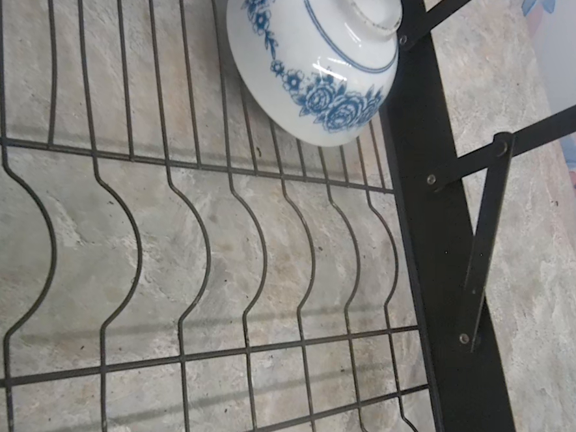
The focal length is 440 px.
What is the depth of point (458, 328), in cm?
26.5
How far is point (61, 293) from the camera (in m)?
0.198
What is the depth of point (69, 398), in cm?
19.1
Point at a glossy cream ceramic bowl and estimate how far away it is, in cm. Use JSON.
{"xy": [316, 2], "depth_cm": 22.5}
